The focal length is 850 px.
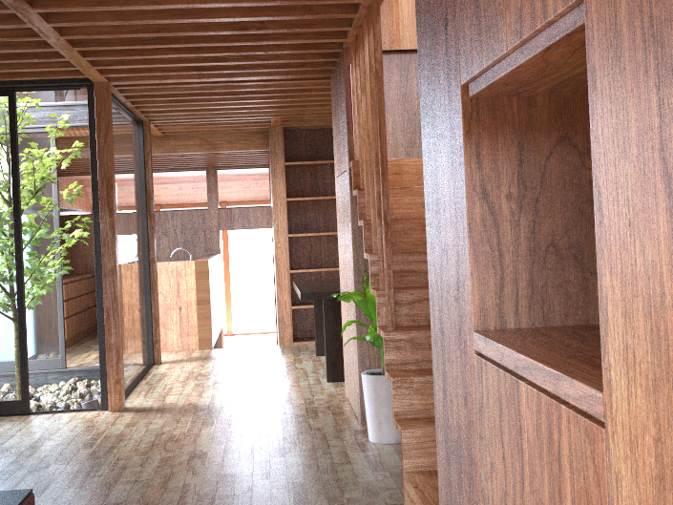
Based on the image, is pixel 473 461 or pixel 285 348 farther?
pixel 285 348

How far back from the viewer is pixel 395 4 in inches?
317

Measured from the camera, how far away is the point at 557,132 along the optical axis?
223 centimetres

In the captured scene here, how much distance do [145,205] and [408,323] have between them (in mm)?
4370

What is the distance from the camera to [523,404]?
1810 millimetres

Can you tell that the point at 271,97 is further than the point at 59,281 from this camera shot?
No

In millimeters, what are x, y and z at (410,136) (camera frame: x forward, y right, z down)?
(6149, 542, -842)

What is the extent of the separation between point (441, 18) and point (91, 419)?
166 inches

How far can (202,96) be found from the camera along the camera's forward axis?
262 inches

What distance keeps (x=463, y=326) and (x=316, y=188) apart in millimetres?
7042

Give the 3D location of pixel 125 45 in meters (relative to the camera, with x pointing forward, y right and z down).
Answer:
(4.77, -1.20, -1.18)

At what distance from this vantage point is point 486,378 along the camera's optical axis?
211 centimetres

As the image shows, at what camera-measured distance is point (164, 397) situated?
6325 mm

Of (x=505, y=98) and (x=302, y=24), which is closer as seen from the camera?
(x=505, y=98)

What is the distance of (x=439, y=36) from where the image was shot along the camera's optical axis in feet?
7.95

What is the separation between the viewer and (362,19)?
439 cm

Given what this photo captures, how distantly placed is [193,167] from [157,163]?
81 cm

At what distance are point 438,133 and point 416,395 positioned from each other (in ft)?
5.21

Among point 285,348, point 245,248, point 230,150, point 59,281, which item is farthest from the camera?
point 245,248

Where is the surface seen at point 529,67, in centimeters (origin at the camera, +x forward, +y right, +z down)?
(179, 41, -39)

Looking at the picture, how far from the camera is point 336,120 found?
5770mm

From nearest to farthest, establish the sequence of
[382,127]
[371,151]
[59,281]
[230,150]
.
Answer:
[382,127] → [371,151] → [59,281] → [230,150]

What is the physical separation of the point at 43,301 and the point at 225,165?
386 cm
